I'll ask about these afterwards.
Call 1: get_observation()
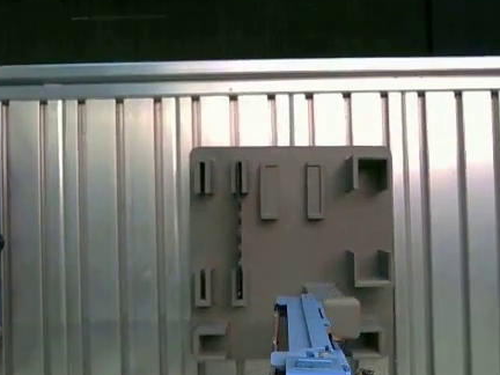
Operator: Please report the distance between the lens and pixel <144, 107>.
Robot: Looks like 486 mm.
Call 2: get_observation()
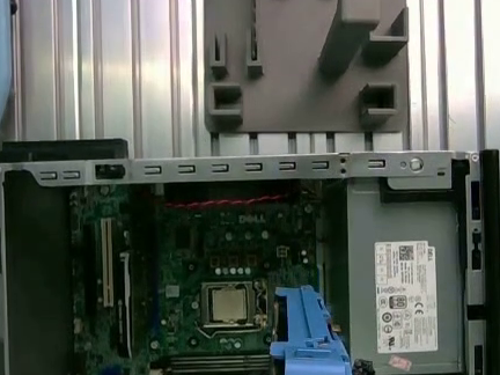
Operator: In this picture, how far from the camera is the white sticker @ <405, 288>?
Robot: About 309 mm.
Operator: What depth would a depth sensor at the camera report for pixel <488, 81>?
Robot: 471 mm, roughly.
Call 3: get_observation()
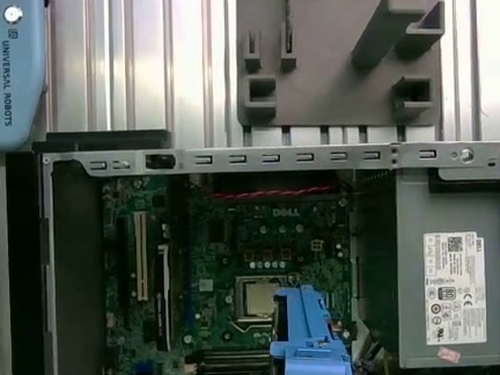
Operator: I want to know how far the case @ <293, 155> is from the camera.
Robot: Roughly 299 mm.
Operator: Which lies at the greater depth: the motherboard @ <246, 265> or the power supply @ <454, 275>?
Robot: The farther one is the motherboard.
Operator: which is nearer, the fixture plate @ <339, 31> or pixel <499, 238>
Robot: The closer one is pixel <499, 238>.
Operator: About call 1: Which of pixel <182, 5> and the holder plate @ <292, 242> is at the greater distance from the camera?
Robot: It would be pixel <182, 5>.
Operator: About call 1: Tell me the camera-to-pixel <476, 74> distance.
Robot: I'd say 478 mm.
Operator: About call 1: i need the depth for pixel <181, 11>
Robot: Roughly 1339 mm.
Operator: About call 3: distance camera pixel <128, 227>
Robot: That's 455 mm.
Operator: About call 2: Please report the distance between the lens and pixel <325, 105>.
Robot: Estimated at 469 mm.
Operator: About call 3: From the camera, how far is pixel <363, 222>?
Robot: 428 mm from the camera.
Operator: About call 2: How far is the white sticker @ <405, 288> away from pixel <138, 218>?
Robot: They're about 237 mm apart.
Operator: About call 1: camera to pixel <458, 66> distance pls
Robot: Pixel <458, 66> sits about 478 mm away.
